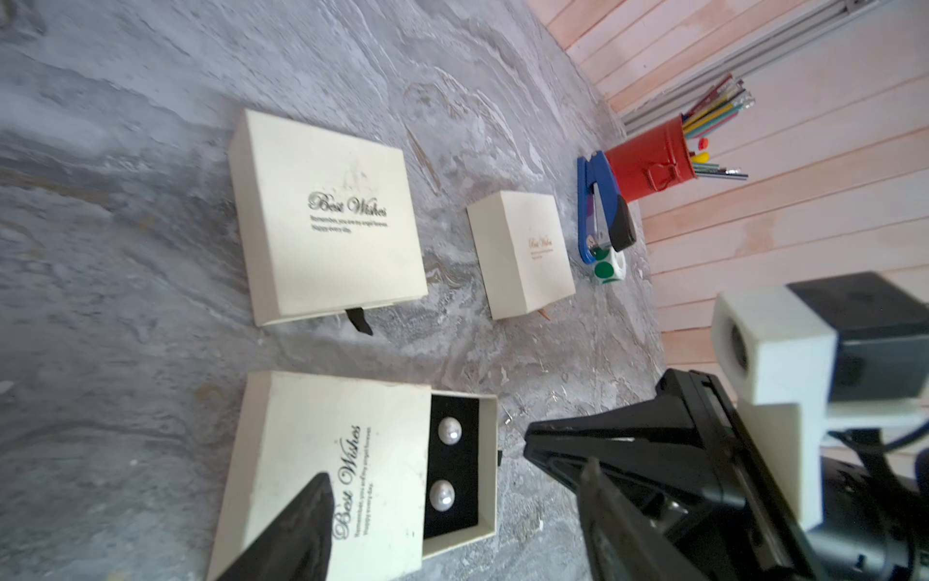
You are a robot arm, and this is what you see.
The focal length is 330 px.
Prompt: lateral delta fingertips to the cream cardboard jewelry box located at (324, 204)
Response: It's 5.9 cm to the left.

Prompt: lateral delta fingertips to the earring located at (450, 426)
Response: It's 0.3 cm to the left.

Prompt: Is the cream cardboard jewelry box located at (324, 204) higher or lower than the gripper's aim point in the wrist camera, and by what distance?
Response: Estimate: 5.7 cm up.

Prompt: tcp to the earring located at (450, 426) along the approach axis, how far
Response: 7.2 cm ahead.

